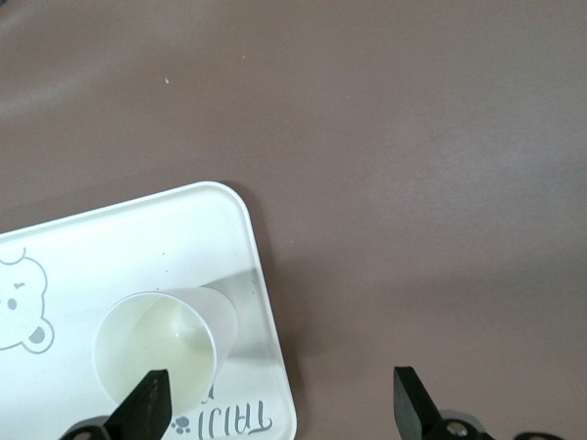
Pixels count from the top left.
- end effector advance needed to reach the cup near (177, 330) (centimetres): 13.8
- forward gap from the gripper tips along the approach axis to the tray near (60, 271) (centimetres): 15.5
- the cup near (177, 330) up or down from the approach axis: down
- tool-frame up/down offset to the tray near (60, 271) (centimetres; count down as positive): -1.3
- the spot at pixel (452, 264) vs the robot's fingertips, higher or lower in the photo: higher
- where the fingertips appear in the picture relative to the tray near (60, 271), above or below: below
